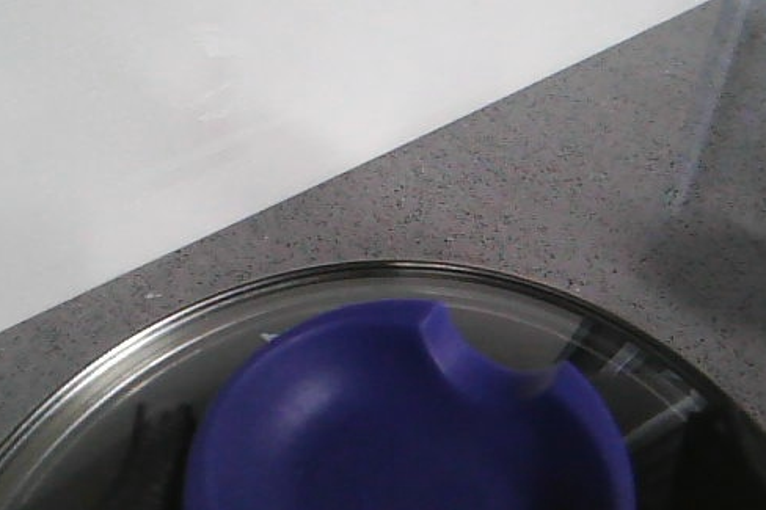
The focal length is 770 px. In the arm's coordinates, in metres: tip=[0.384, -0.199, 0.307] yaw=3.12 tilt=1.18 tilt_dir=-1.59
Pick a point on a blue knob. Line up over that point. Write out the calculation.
Blue knob: at (413, 477)
Spot straight below the gripper: (442, 462)
Error right in the image: about -0.004 m
Error up in the image: about -0.002 m
Image right, in the arm's axes = (cos(yaw), sin(yaw)) = (cos(3.12), sin(3.12)) = (-1.000, 0.022)
Image up, in the arm's axes = (-sin(yaw), cos(yaw)) = (-0.022, -1.000)
Move = error right * image right + error up * image up = -0.004 * (-1.000, 0.022) + (-0.002) * (-0.022, -1.000) = (0.004, 0.002) m
New position = tip + move = (0.384, -0.199) + (0.004, 0.002) = (0.388, -0.197) m
Length of the move = sqrt(0.004^2 + 0.002^2) = 0.004 m
Lined up before moving (within 0.02 m)? 0.004 < 0.02, so yes
